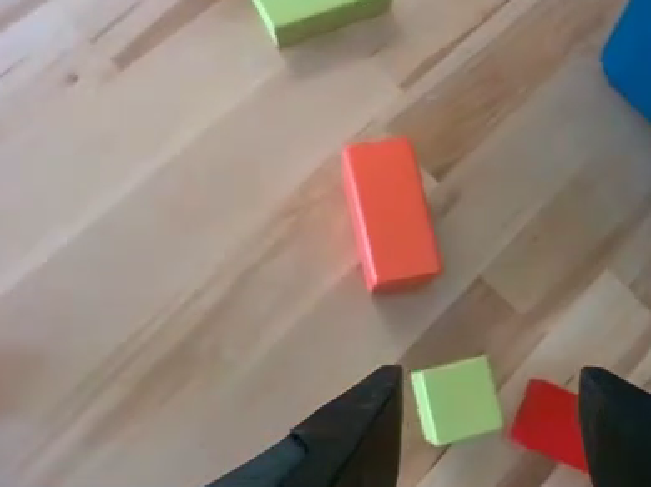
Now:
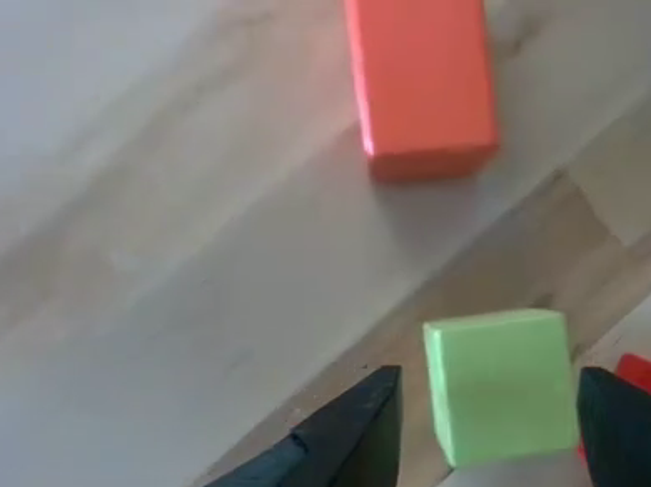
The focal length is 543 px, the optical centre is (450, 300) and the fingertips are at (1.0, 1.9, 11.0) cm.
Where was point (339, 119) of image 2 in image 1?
[348, 263]
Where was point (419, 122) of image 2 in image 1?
[398, 259]
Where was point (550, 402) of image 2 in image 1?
[487, 404]
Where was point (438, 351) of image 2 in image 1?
[421, 383]
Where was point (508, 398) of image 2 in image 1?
[464, 404]
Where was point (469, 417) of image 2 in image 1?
[444, 417]
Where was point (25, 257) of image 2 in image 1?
[175, 359]
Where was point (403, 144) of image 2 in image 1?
[391, 274]
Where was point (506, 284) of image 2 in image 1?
[456, 345]
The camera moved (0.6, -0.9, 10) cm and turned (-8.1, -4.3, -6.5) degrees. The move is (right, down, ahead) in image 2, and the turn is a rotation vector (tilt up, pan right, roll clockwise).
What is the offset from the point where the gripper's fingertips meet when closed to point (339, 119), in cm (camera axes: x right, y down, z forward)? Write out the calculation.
Same point in image 1: (348, 263)
Lens distortion: small
Corrected for the turn = (348, 263) rotated by (8.1, 4.3, 6.5) degrees = (397, 176)
Shift in x = 397 - 339 = 58 px
Pixels from centre = 397 - 450 = -53 px
Depth = (focal length × move right - pixels from centre × move ahead) / shift = (543 × 0.6 - (-53) × 10) / 58 = (325.8 - (-530)) / 58 = 855.8 / 58 = 14.8 cm
Right of the camera = (x - centre x) × depth / focal length = (339 - 450) × 14.8 / 543 = -3.0 cm
Down from the camera = (y - centre y) × depth / focal length = (119 - 300) × 14.8 / 543 = -4.9 cm
From the fingertips = (right, down, depth) - fingertips = (-3.0, -4.9, 14.8) - (1.0, 1.9, 11.0) = (-4.0, -6.8, 3.8) cm
Between the fingers? no
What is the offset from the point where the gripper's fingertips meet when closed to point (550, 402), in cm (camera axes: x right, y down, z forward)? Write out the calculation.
Same point in image 1: (487, 404)
Lens distortion: small
Corrected for the turn = (487, 404) rotated by (8.1, 4.3, 6.5) degrees = (520, 332)
Shift in y = 332 - 402 = -70 px
Pixels from centre = 332 - 300 = 32 px
Depth = (focal length × move down - pixels from centre × move ahead) / shift = (543 × (-0.9) - 32 × 10) / (-70) = (-488.7 - 320) / (-70) = -808.7 / (-70) = 11.6 cm
Right of the camera = (x - centre x) × depth / focal length = (550 - 450) × 11.6 / 543 = 2.1 cm
Down from the camera = (y - centre y) × depth / focal length = (402 - 300) × 11.6 / 543 = 2.2 cm
From the fingertips = (right, down, depth) - fingertips = (2.1, 2.2, 11.6) - (1.0, 1.9, 11.0) = (1.1, 0.3, 0.6) cm
Between the fingers? maybe
